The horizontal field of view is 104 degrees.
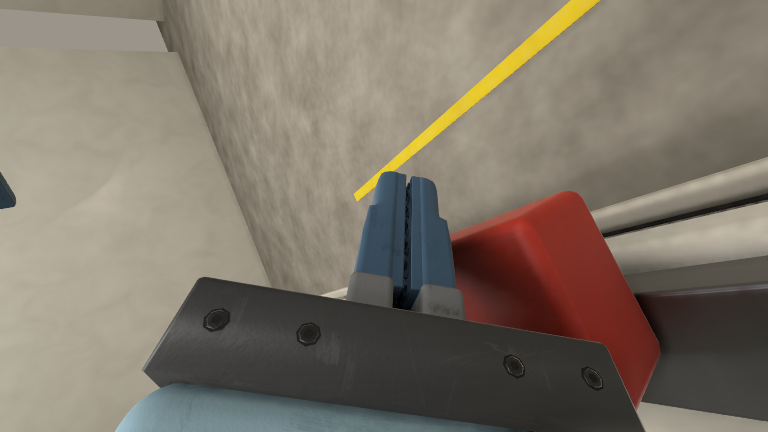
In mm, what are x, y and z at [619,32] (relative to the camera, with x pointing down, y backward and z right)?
(-428, -701, 549)

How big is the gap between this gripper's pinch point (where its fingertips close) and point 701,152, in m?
0.872

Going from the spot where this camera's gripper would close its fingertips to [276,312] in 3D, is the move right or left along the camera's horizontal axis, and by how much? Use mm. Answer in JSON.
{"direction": "left", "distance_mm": 28}

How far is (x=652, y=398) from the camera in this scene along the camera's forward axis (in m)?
0.129

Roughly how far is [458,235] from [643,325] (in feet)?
0.253

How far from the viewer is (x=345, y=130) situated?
1687mm

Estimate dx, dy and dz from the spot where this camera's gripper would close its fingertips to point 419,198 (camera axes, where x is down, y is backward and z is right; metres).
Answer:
(-0.003, 0.023, 0.006)

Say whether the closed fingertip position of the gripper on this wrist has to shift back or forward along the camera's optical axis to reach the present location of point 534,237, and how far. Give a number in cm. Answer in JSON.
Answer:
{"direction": "back", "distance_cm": 3.2}

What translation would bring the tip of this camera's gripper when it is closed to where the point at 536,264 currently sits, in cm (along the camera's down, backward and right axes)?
(1.9, 3.2, 4.4)

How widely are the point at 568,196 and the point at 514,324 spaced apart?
0.055 meters

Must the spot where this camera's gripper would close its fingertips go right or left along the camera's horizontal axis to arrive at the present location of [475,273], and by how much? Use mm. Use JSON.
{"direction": "right", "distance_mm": 30}

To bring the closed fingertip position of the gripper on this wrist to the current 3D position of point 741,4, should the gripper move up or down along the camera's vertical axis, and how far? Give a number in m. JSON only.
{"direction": "up", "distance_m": 0.391}

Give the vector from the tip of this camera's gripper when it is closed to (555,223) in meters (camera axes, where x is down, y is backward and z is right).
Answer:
(0.006, 0.025, 0.054)

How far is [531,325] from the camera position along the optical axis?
106mm

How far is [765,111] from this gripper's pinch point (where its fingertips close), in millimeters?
870

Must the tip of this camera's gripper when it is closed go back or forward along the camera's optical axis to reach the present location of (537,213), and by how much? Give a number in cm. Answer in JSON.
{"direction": "back", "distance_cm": 2.5}

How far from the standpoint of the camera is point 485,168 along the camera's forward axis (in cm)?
107.4

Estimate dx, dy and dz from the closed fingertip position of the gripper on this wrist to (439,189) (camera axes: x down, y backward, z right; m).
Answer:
(-0.109, -1.140, 0.228)

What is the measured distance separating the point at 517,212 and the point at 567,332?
4.6 cm

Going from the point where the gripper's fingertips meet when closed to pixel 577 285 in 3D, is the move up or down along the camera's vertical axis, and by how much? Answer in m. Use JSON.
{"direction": "down", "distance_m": 0.027}
